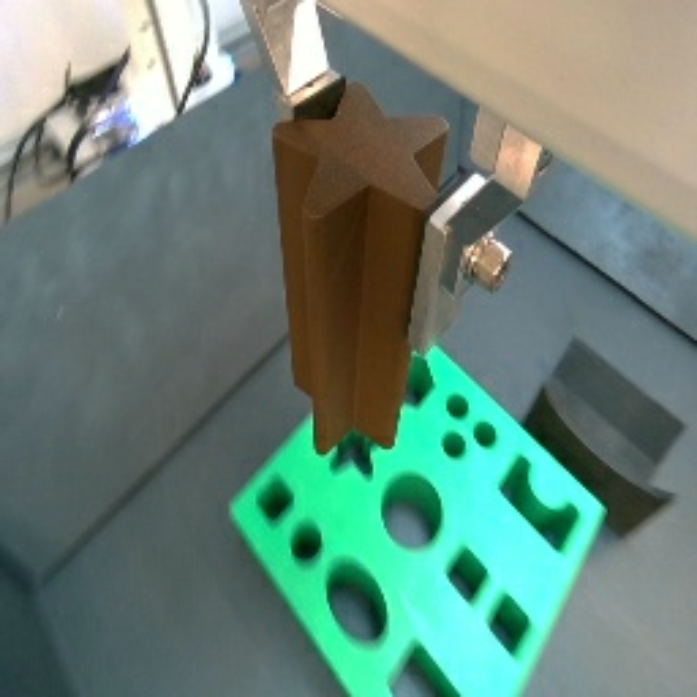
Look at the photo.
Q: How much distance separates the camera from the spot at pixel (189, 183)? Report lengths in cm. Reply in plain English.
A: From where the picture was taken, the spot at pixel (189, 183) is about 35.8 cm away.
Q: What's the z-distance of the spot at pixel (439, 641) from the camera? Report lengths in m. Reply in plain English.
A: From the viewpoint of this photo, the spot at pixel (439, 641) is 0.317 m away.
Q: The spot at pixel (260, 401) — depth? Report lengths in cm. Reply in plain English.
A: In camera coordinates, the spot at pixel (260, 401) has a depth of 46.7 cm.
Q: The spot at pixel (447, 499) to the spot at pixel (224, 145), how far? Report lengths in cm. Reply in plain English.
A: A string stretched from the spot at pixel (447, 499) to the spot at pixel (224, 145) would measure 30.2 cm.
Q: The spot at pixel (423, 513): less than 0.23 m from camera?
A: No
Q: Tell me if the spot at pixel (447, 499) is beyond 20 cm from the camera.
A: Yes
